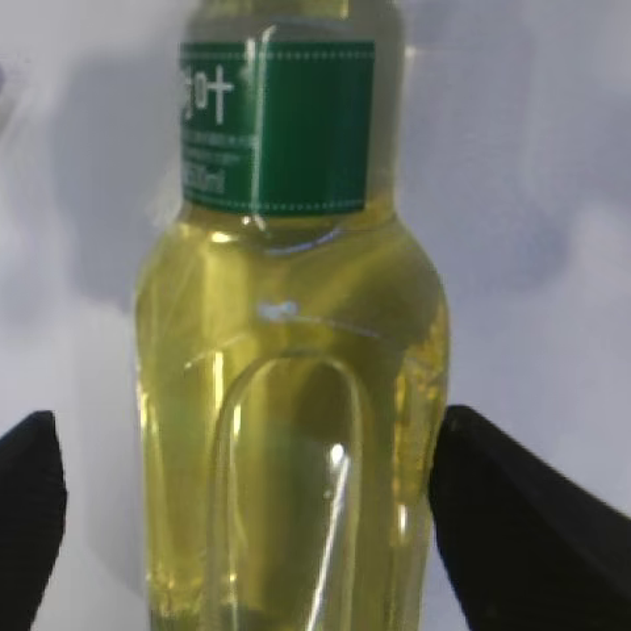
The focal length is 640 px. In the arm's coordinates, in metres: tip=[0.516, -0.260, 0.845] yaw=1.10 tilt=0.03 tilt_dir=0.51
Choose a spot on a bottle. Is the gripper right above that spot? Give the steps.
Bottle: at (291, 308)
Spot straight below the gripper: (245, 425)
Error right in the picture ≈ 0.007 m
Error up in the picture ≈ 0.026 m
Picture right, in the arm's axes = (cos(yaw), sin(yaw)) = (cos(1.10), sin(1.10)) = (0.454, 0.891)
Picture up, in the arm's axes = (-sin(yaw), cos(yaw)) = (-0.891, 0.454)
Move = error right * picture right + error up * picture up = 0.007 * (0.454, 0.891) + 0.026 * (-0.891, 0.454) = (-0.020, 0.018) m
Goal = tip + move = (0.516, -0.260) + (-0.020, 0.018) = (0.496, -0.242) m
Distance to move = sqrt((-0.020)^2 + 0.018^2) = 0.027 m
Lined up (within 0.02 m)? 0.027 >= 0.02, so no
